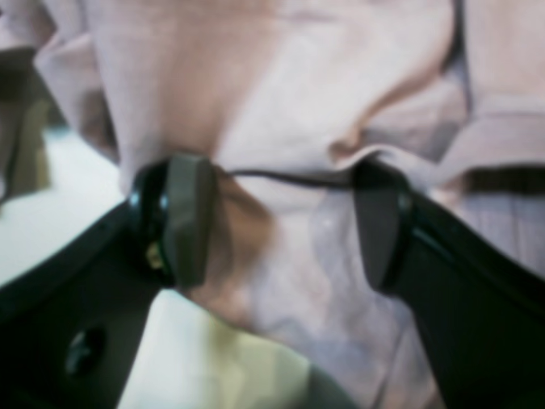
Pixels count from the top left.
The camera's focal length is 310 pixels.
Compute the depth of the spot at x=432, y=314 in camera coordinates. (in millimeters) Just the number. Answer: 73
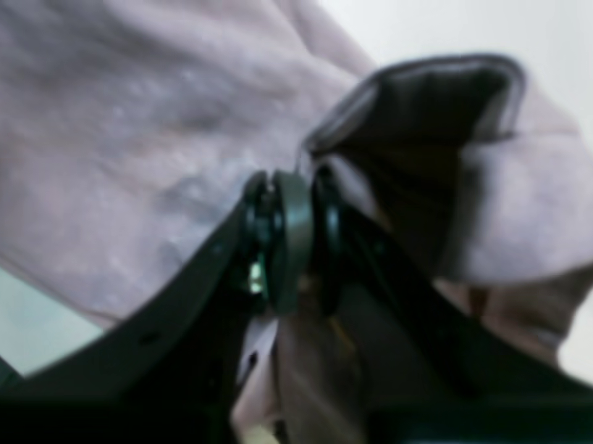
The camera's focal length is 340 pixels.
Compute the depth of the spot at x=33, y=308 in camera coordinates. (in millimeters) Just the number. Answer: 165
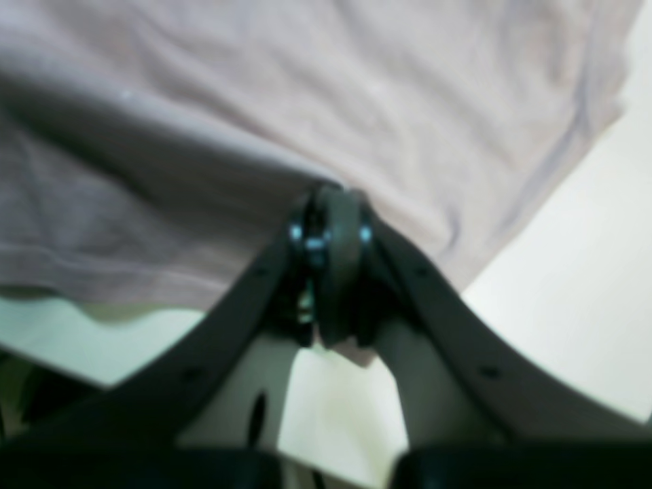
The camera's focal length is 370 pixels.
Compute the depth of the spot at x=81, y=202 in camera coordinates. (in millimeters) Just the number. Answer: 144
